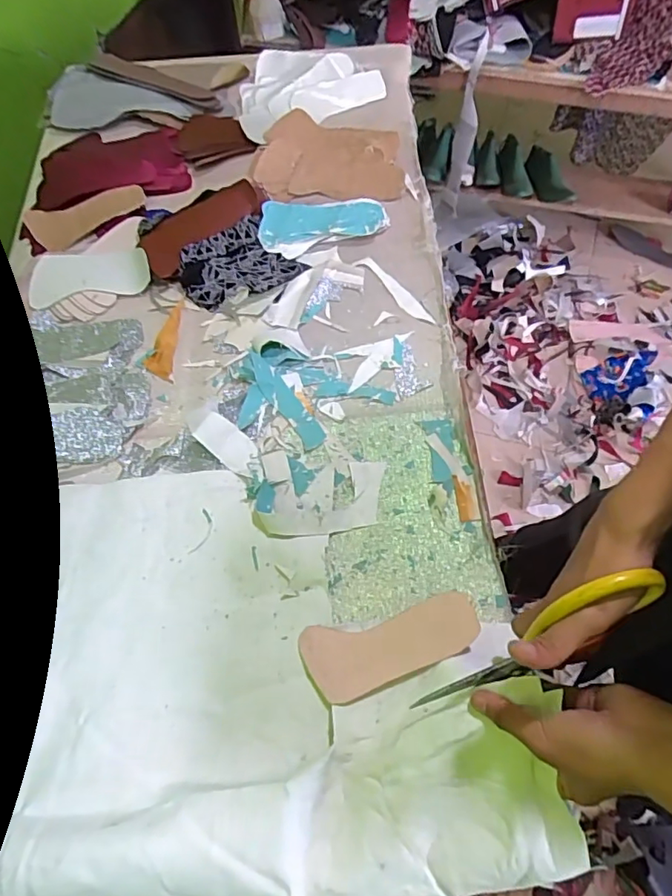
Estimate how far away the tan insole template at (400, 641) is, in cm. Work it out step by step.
Endpoints: (304, 670), (480, 626)
True size ≈ 16.4 cm
Size in the image = sqrt((480 - 304)^2 + (670 - 626)^2) = 181 px
Focal length ≈ 550 px
Depth = focal length * true size / size in the image = 550 * 16.4 / 181 = 49.8 cm
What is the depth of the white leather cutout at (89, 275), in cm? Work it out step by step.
Endpoints: (29, 286), (149, 267)
True size ≈ 16.1 cm
Size in the image = sqrt((149 - 29)^2 + (286 - 267)^2) = 121 px
Depth = focal length * true size / size in the image = 550 * 16.1 / 121 = 73.2 cm
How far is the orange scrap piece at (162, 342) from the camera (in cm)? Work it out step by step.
Endpoints: (178, 302), (165, 380)
True size ≈ 10.0 cm
Size in the image = sqrt((178 - 165)^2 + (380 - 302)^2) = 79 px
Depth = focal length * true size / size in the image = 550 * 10.0 / 79 = 69.6 cm
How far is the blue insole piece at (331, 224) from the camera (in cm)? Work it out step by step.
Endpoints: (259, 226), (389, 224)
True size ≈ 18.2 cm
Size in the image = sqrt((389 - 259)^2 + (226 - 224)^2) = 130 px
Depth = focal length * true size / size in the image = 550 * 18.2 / 130 = 77.0 cm
